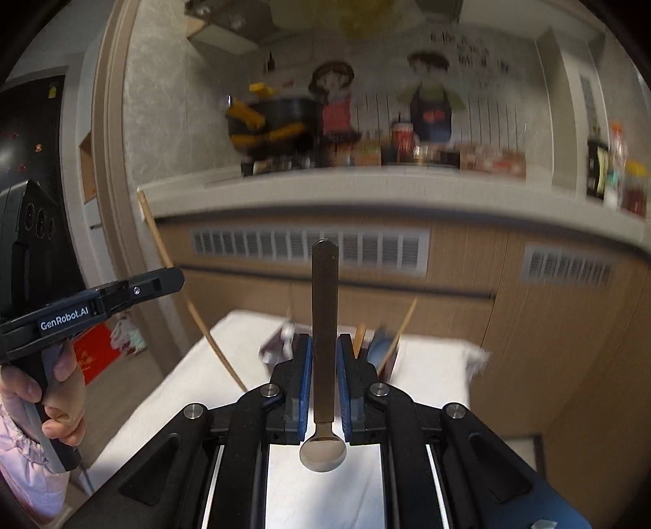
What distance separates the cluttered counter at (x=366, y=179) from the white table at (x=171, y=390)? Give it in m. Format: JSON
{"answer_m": 0.535}
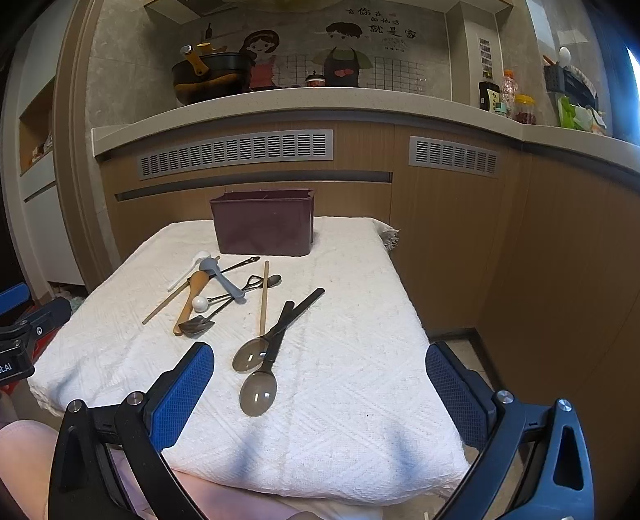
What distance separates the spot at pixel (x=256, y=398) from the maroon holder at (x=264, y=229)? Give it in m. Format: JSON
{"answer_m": 0.301}
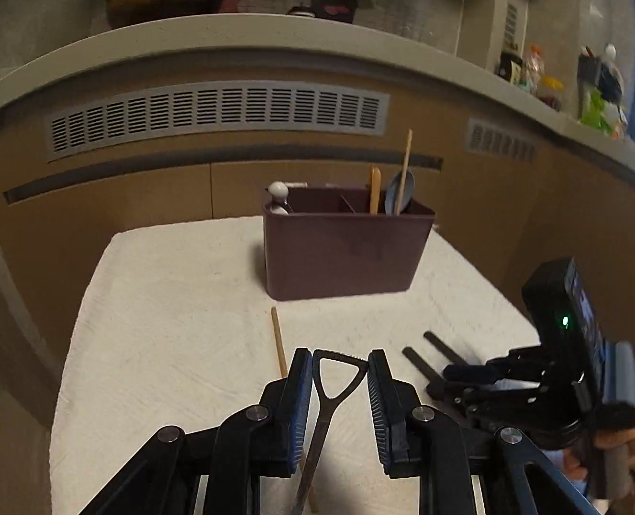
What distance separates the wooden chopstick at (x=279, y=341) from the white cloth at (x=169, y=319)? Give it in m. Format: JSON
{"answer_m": 0.122}
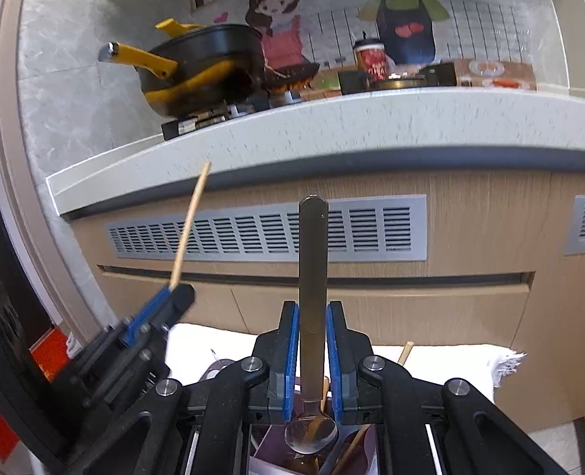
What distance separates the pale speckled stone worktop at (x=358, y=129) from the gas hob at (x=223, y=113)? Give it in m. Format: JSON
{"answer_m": 0.421}
